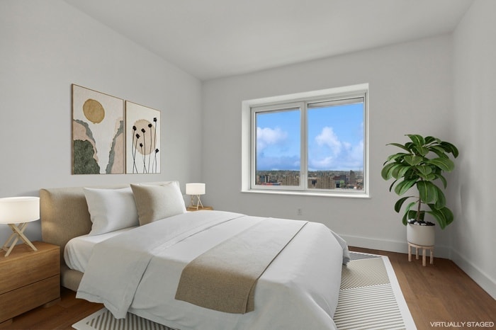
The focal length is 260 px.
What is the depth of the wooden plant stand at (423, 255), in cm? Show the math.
Edge pixels: (407, 254), (433, 254)
Real span ≈ 29.2 cm
Span in the image = 433 - 407 = 26 px
Distance from the camera = focal length · real span / span in the image = 260 · 29.2 / 26 = 292.0 cm
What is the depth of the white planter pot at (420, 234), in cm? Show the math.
Edge pixels: (406, 234), (434, 234)
Real span ≈ 32.1 cm
Span in the image = 434 - 406 = 28 px
Distance from the camera = focal length · real span / span in the image = 260 · 32.1 / 28 = 298.1 cm
